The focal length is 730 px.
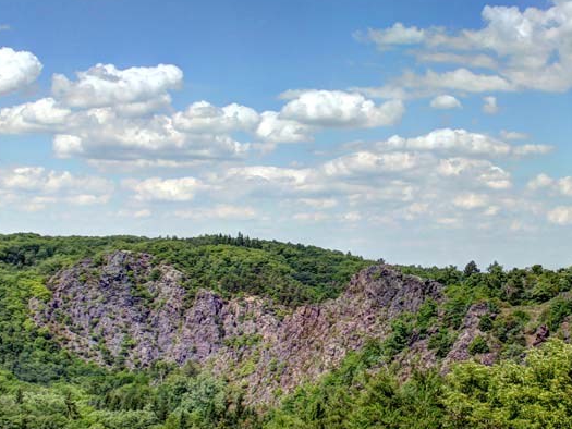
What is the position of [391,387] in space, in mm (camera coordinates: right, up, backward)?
(7084, -11401, -48343)

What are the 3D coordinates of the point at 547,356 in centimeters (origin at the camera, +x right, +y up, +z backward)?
(1431, -782, -3868)

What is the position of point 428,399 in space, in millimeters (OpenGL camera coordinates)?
(9105, -11695, -45970)

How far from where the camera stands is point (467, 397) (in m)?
41.3

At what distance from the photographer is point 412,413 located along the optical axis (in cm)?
4527

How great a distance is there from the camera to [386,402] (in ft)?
154

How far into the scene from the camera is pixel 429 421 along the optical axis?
43802 mm

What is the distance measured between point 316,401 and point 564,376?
3589 cm

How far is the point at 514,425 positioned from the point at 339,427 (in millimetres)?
21136

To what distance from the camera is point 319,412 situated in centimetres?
6428

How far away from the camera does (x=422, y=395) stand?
47.6 meters

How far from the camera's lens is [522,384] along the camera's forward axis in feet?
125

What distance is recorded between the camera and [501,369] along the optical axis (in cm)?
4104

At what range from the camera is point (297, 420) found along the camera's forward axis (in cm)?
6430

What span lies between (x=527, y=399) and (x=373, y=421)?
462 inches

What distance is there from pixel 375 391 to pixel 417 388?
3192 mm
